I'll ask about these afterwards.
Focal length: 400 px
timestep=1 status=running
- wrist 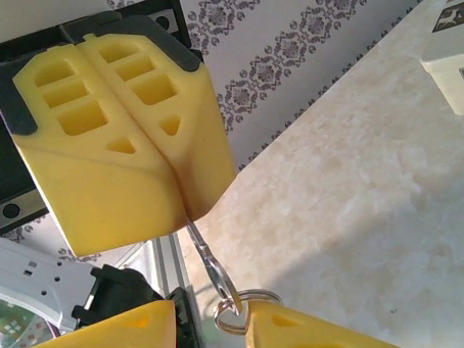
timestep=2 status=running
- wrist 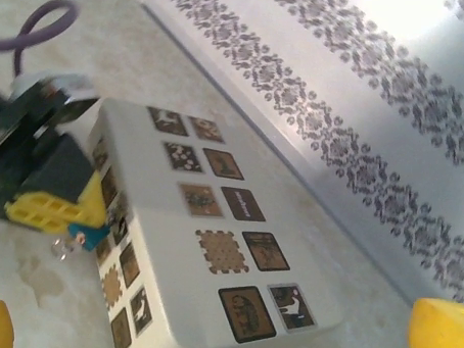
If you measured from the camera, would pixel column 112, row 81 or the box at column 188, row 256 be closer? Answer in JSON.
{"value": "box at column 188, row 256"}
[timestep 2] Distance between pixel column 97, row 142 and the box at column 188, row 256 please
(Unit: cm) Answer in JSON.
{"value_cm": 14.4}
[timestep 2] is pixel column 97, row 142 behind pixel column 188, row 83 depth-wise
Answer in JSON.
{"value": false}
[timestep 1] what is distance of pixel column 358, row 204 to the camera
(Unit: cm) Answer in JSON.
{"value_cm": 46.8}
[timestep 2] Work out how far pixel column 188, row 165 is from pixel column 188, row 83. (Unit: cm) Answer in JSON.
{"value_cm": 34.0}
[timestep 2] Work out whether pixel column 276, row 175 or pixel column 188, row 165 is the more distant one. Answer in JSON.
{"value": "pixel column 276, row 175"}
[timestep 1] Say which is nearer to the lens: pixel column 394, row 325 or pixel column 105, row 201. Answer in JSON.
{"value": "pixel column 105, row 201"}
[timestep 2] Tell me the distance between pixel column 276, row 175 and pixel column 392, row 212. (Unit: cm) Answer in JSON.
{"value_cm": 17.9}
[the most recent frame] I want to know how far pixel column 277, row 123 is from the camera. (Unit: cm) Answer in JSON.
{"value_cm": 70.0}
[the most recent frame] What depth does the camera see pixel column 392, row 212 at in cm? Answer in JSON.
{"value_cm": 61.4}
